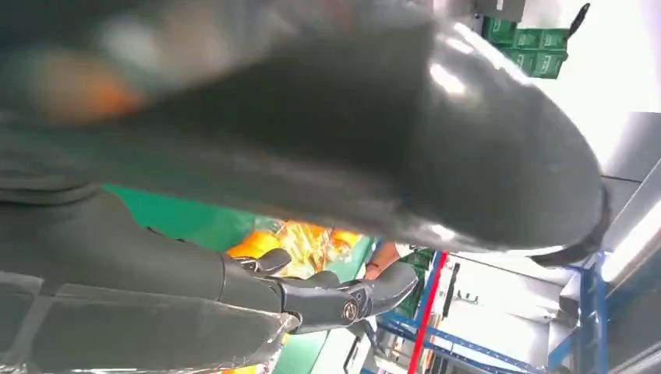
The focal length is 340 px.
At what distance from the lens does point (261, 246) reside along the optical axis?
1.400 ft

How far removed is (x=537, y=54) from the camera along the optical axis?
2856mm

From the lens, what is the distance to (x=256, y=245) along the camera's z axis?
0.424 meters

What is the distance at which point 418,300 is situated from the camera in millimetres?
2854

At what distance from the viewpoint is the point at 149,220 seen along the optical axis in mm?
318
